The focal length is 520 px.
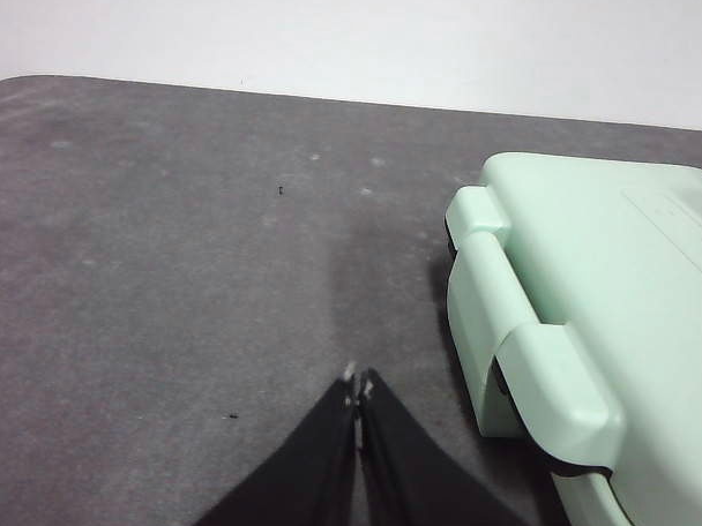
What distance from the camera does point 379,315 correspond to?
0.326m

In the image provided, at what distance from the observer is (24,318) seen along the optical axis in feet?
0.964

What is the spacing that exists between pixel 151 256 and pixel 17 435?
0.476 feet

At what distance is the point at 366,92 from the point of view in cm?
68.3

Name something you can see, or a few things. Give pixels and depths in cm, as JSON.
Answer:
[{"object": "flat cover", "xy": [594, 308], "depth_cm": 20.7}]

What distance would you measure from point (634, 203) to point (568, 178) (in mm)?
39

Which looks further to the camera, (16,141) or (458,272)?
(16,141)

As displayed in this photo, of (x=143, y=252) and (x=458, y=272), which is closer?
(x=458, y=272)

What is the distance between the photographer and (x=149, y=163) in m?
0.471

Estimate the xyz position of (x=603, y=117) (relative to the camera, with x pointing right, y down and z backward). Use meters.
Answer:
(0.346, -0.201, -0.718)

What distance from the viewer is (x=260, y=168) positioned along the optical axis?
484mm

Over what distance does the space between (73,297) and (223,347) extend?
0.326ft

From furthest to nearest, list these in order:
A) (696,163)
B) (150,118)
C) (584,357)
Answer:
1. (696,163)
2. (150,118)
3. (584,357)

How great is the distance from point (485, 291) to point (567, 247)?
1.71 inches

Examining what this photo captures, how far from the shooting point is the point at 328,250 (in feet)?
1.249

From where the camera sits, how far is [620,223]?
267 mm

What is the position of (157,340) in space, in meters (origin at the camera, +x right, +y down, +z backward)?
(-0.106, 0.043, -0.289)

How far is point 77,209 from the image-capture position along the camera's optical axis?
0.394m
